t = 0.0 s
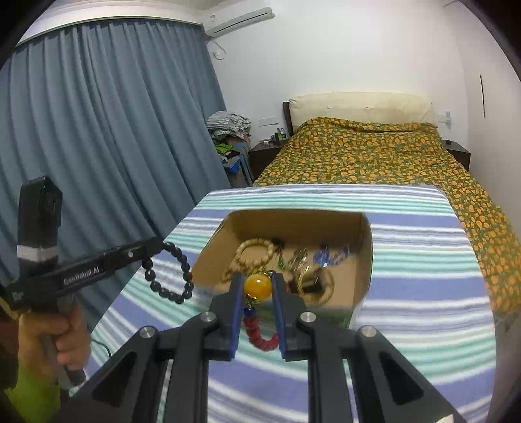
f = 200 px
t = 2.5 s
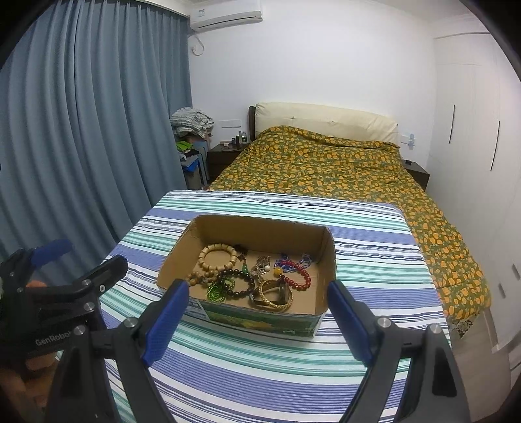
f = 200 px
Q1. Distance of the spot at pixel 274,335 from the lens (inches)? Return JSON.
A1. {"estimate_in": 11.8}

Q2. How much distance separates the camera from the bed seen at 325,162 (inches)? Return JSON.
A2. {"estimate_in": 66.6}

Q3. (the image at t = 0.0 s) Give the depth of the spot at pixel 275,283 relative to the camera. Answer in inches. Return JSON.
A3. {"estimate_in": 4.2}

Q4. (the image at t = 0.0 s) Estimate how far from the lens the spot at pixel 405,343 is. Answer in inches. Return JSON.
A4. {"estimate_in": 7.7}

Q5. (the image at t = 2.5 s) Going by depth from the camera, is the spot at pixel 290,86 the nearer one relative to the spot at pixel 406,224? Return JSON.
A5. {"estimate": false}

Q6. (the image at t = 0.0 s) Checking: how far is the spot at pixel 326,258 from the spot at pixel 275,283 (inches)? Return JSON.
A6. {"estimate_in": 11.8}

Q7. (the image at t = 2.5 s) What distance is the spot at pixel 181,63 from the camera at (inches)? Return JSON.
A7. {"estimate_in": 67.2}

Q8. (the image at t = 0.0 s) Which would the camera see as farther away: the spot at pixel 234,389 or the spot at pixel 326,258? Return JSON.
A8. {"estimate": "spot at pixel 326,258"}

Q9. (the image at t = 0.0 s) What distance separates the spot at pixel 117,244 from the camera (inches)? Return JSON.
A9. {"estimate_in": 45.5}

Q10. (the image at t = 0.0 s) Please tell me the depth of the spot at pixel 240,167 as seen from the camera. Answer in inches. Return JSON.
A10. {"estimate_in": 87.9}

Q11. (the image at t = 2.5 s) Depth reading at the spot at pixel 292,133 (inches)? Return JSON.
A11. {"estimate_in": 74.5}

